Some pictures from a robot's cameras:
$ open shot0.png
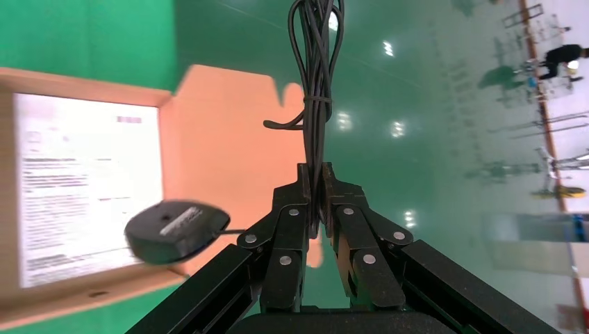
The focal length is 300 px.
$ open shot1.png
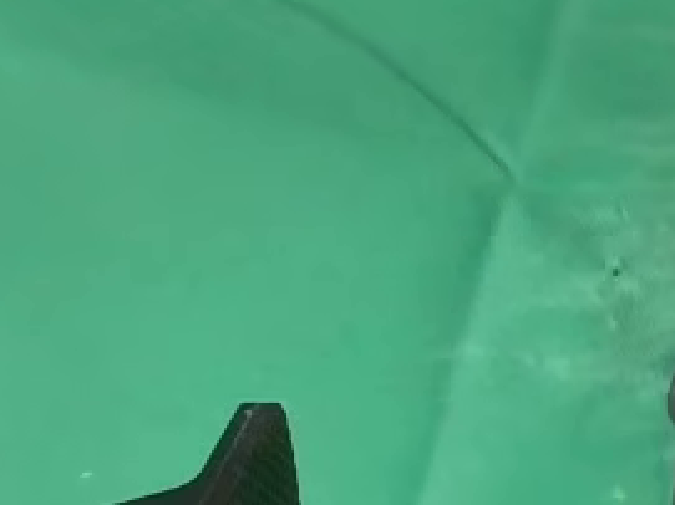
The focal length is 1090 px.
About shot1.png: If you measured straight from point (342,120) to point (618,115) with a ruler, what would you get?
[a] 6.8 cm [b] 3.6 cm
a

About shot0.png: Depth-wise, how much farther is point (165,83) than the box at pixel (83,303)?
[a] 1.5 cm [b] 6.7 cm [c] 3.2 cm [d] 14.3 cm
d

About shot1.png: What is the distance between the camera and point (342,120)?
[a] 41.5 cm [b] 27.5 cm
b

